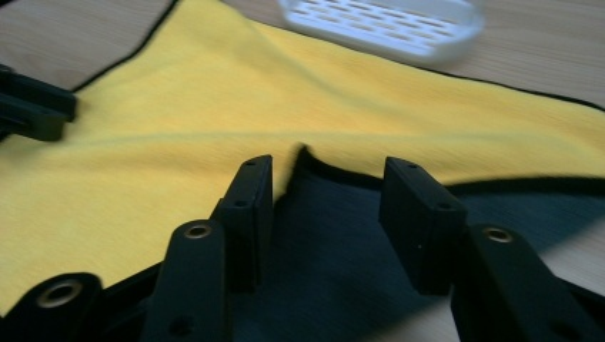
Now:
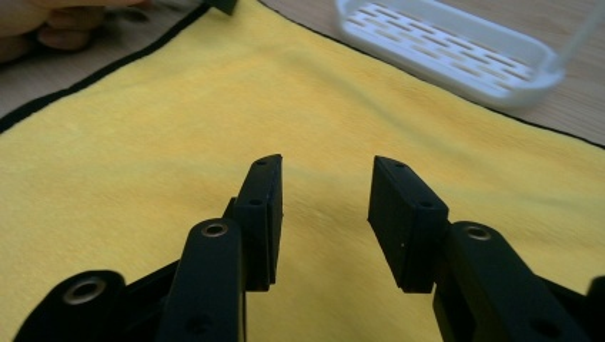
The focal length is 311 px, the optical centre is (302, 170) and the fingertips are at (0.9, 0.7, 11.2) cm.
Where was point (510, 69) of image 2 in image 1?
[439, 29]
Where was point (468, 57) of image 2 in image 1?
[401, 25]
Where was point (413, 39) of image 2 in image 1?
[351, 17]
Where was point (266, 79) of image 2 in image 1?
[222, 67]
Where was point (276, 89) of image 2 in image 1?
[230, 75]
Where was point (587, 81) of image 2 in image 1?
[517, 29]
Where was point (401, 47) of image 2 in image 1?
[339, 26]
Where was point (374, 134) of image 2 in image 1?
[312, 102]
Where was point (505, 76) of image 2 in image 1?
[434, 36]
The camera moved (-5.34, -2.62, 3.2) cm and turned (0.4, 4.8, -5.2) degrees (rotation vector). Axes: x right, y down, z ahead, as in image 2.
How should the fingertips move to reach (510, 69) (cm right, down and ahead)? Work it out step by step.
Same point in image 1: (439, 29)
Lens distortion: small
Corrected for the turn = (439, 29) rotated by (-0.4, -4.8, 5.2) degrees = (420, 48)
Shift in x = 420 − 510 = -90 px
Pixels from centre = 420 − 302 = 118 px
Depth = (focal length × move right − pixels from centre × move ahead) / shift = (311 × (-5.34) − 118 × 3.2) / (-90) = (-1660.74 − 377.6) / (-90) = -2038.34 / (-90) = 22.6 cm
Right of the camera ≈ 15.3 cm
Down from the camera ≈ -7.5 cm
Offset = (right, down, depth) − fingertips = (15.3, -7.5, 22.6) − (0.9, 0.7, 11.2) = (14.4, -8.2, 11.4) cm
If I closed now, would that point be between the fingertips? no
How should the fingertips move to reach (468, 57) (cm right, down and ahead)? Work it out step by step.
Same point in image 1: (401, 25)
Lens distortion: small
Corrected for the turn = (401, 25) rotated by (-0.4, -4.8, 5.2) degrees = (385, 39)
Shift in x = 385 − 468 = -83 px
Pixels from centre = 385 − 302 = 83 px
Depth = (focal length × move right − pixels from centre × move ahead) / shift = (311 × (-5.34) − 83 × 3.2) / (-83) = (-1660.74 − 265.6) / (-83) = -1926.34 / (-83) = 23.2 cm
Right of the camera ≈ 12.5 cm
Down from the camera ≈ -8.6 cm
Offset = (right, down, depth) − fingertips = (12.5, -8.6, 23.2) − (0.9, 0.7, 11.2) = (11.6, -9.3, 12.0) cm
If I closed now, would that point be between the fingertips? no
